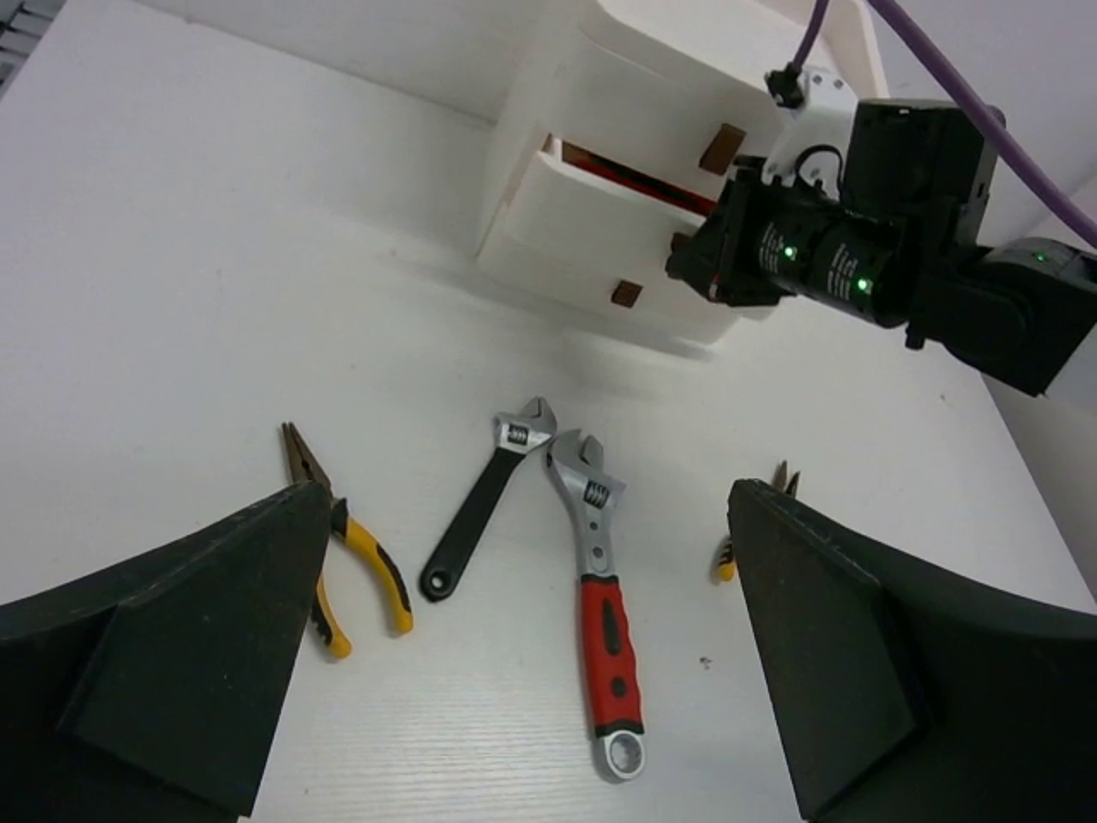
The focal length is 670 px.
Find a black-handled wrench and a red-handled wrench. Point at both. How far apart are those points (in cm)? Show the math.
Black-handled wrench: pixel (527, 429), depth ≈ 52.6 cm
Red-handled wrench: pixel (588, 489), depth ≈ 51.8 cm
Gap in the image plane ≈ 6.6 cm
Depth gap = 52.6 - 51.8 = 0.8 cm
Distance = √(gap in the image plane² + depth gap²) = √(6.6² + 0.8²) = 6.6 cm
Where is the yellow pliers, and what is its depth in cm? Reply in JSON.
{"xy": [326, 621], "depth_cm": 39.1}
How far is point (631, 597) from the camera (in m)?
0.495
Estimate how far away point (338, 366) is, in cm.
50.0
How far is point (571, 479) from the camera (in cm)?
51.8
